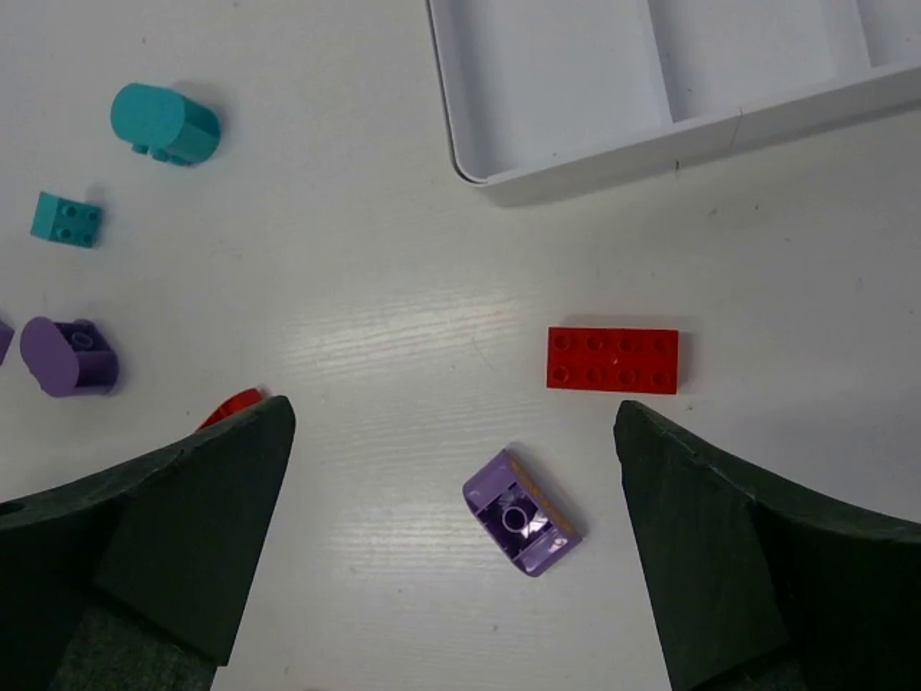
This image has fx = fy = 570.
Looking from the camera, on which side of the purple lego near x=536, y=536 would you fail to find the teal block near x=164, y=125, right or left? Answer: Right
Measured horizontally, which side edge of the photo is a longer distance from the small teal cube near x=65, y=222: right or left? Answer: Right
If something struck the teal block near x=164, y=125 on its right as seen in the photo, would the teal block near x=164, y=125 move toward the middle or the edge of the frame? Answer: The edge
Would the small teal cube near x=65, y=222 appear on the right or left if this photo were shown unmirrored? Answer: Left
